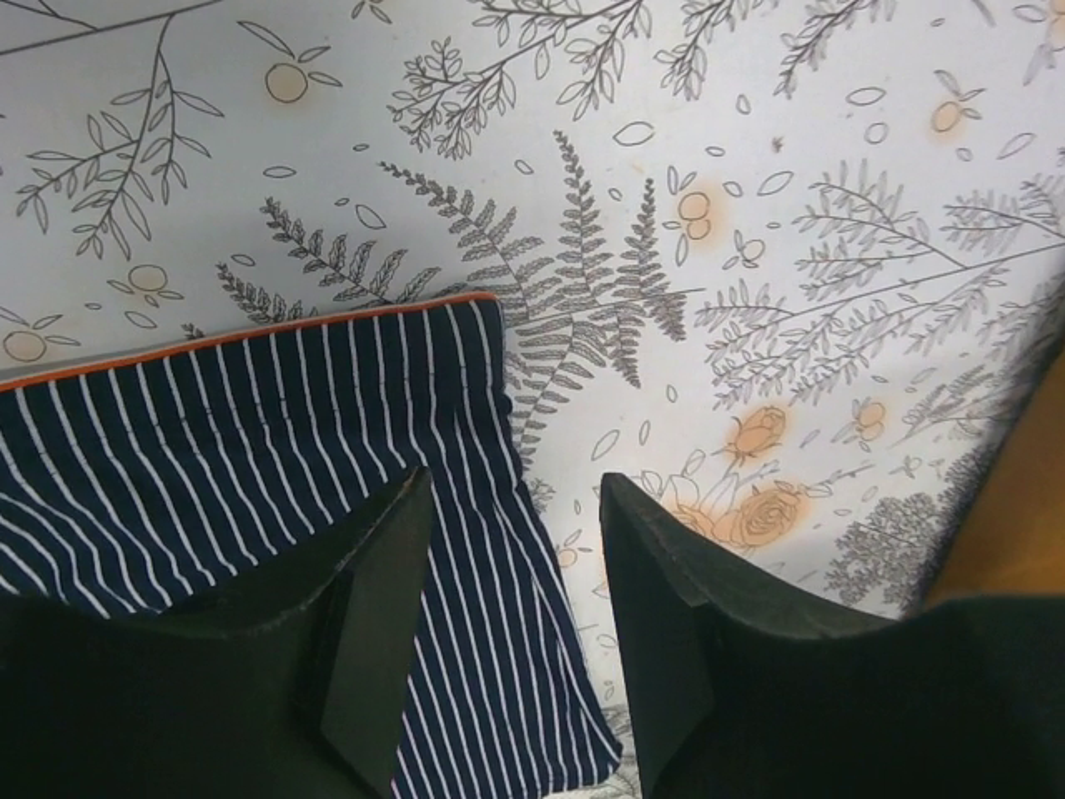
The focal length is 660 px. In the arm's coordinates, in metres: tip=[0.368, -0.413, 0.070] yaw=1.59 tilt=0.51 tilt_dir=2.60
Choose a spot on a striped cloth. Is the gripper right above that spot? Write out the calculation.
Striped cloth: at (163, 470)
Spot straight below the gripper: (472, 404)
Error right in the image: about -0.083 m
Error up in the image: about -0.008 m
Image right, in the arm's axes = (cos(yaw), sin(yaw)) = (cos(1.59), sin(1.59)) = (-0.019, 1.000)
Image up, in the arm's axes = (-sin(yaw), cos(yaw)) = (-1.000, -0.019)
Move = error right * image right + error up * image up = -0.083 * (-0.019, 1.000) + (-0.008) * (-1.000, -0.019) = (0.010, -0.083) m
Goal = tip + move = (0.368, -0.413) + (0.010, -0.083) = (0.378, -0.496) m
Distance to move = sqrt(0.010^2 + (-0.083)^2) = 0.084 m
Lined up (within 0.02 m)? 0.084 >= 0.02, so no
